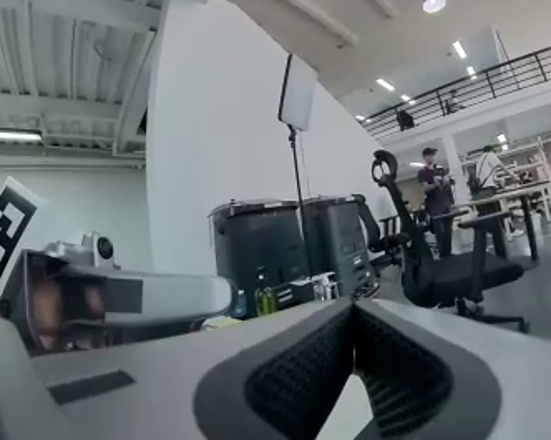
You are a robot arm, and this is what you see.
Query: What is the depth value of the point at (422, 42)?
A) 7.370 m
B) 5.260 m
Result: B
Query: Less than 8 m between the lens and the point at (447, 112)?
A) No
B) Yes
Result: B
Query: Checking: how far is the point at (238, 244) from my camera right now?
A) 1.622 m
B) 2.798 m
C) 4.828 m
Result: A
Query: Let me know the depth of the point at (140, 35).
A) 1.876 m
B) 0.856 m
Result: A
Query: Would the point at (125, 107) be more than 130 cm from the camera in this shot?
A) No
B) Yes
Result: B
